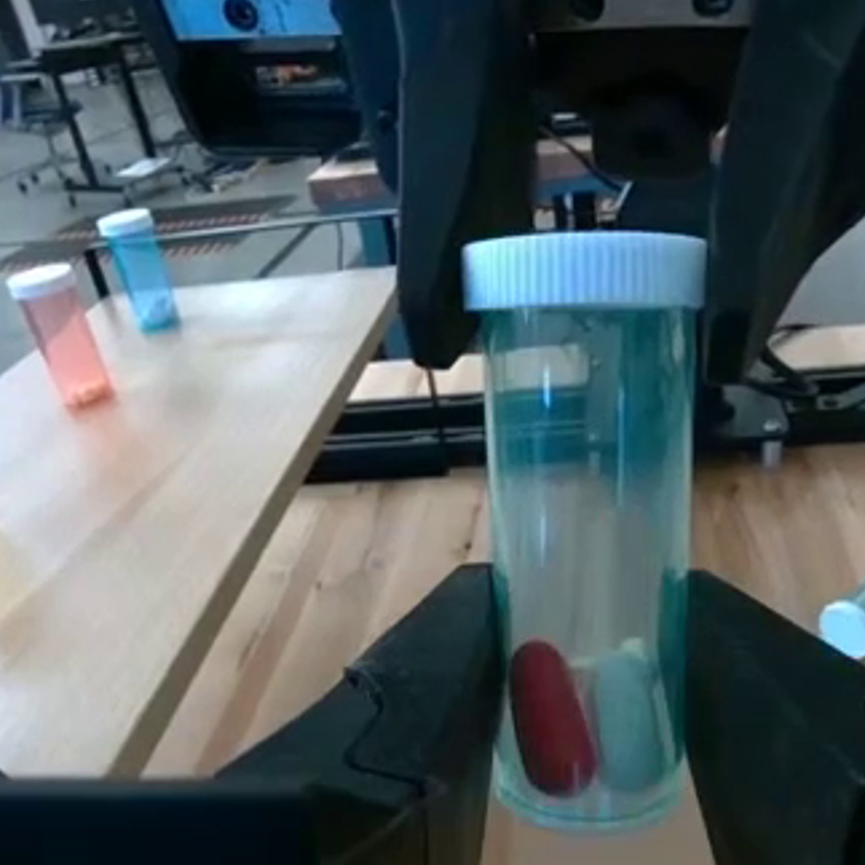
the teal medicine bottle broader than 4 cm
(1) Yes
(2) No
Answer: (2) No
Tell me the actual length of the teal medicine bottle.
(1) 6.4 cm
(2) 4.1 cm
Answer: (1) 6.4 cm
